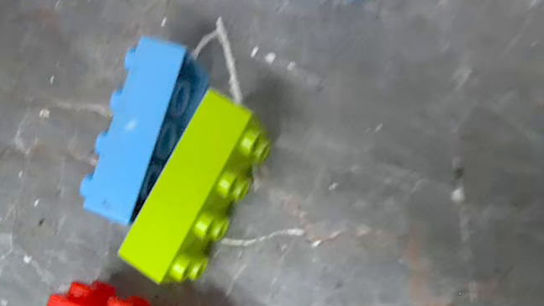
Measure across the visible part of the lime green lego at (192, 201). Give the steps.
Physical span ≈ 6.4 cm
Opposite edges: (150, 278), (245, 109)
Apparent span = sqrt((245 - 150)^2 + (278 - 109)^2) = 194 px
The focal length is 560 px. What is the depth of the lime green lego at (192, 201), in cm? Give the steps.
Distance = focal length * physical span / apparent span = 560 * 6.4 / 194 = 18.5 cm
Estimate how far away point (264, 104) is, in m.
0.231
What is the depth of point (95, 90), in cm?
24.7
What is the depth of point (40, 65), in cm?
25.5
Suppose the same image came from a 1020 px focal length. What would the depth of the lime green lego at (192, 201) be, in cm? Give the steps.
Distance = focal length * physical span / apparent span = 1020 * 6.4 / 194 = 33.6 cm
